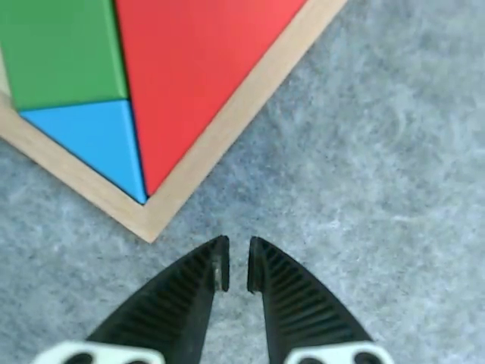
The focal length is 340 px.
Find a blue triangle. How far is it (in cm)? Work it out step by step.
Location: (96, 130)
Edge pixels: (81, 159), (124, 100)
Span in pixels = √((124 − 81)² + (159 − 100)²) = 73 px
Actual span ≈ 2.4 cm
Distance = focal length × actual span ÷ span in pixels = 340 × 2.4 ÷ 73 = 11.2 cm
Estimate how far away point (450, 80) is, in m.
0.119
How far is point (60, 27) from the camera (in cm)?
10.1
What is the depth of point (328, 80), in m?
0.117
